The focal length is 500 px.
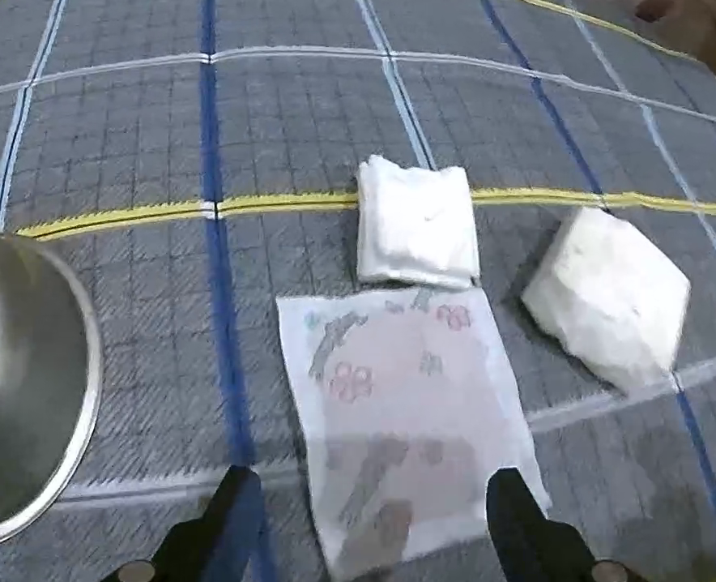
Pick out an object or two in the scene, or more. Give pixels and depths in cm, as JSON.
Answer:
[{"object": "white sponge block", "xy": [612, 302], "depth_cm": 18.4}, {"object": "checked bedspread", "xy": [219, 108], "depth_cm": 23.0}, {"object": "flowered tissue sheet", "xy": [406, 424], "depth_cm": 16.6}, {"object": "folded white cloth", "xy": [418, 221], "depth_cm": 19.1}]

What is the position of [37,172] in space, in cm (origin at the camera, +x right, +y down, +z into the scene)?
(-14.9, -5.9, 19.3)

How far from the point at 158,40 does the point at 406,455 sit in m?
0.256

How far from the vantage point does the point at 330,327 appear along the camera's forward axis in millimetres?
178

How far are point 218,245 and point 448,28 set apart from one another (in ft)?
0.750

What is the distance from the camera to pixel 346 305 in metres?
0.186

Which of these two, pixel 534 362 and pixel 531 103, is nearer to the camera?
pixel 534 362

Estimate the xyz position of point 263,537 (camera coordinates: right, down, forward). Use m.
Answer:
(-0.032, 0.080, 0.146)

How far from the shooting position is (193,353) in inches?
6.75

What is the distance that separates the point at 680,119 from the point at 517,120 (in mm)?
198

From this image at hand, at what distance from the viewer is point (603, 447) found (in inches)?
7.33

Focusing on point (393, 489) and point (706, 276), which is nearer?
point (393, 489)

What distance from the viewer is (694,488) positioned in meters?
0.183

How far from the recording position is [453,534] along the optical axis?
158 mm

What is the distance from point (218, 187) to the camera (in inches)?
8.18

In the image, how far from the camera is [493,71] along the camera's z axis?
29.3cm

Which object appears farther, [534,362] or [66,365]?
[534,362]

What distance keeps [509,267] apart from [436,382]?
77 mm
